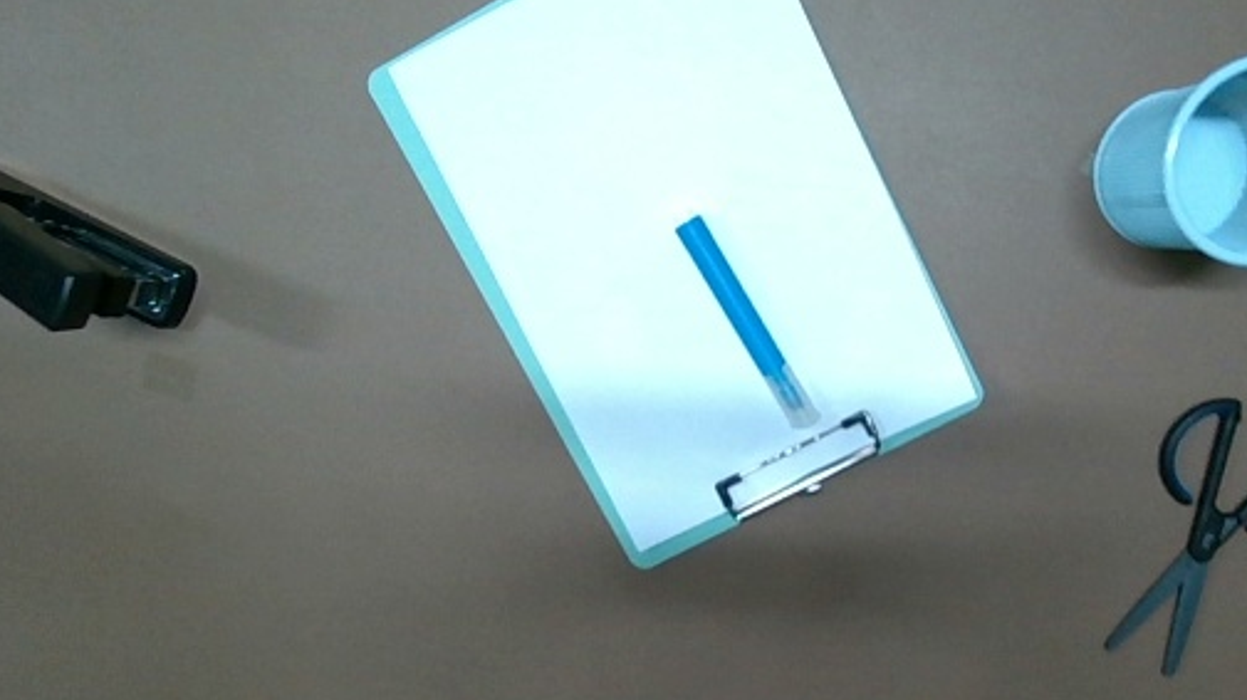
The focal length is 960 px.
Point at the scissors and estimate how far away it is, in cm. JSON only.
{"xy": [1213, 525], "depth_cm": 53.7}
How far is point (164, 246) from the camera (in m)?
0.530
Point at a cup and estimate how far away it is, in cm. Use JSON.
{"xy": [1240, 166], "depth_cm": 49.0}
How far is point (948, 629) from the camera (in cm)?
55.7
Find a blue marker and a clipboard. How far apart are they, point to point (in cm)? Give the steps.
Blue marker: at (708, 256), depth ≈ 51.1 cm
Clipboard: at (647, 92), depth ≈ 50.5 cm
Offset across the image ≈ 9.1 cm
Depth offset = 51.1 - 50.5 = 0.6 cm
Total distance = √(offset across the image² + depth offset²) = √(9.1² + 0.6²) = 9.1 cm
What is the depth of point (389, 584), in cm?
56.3
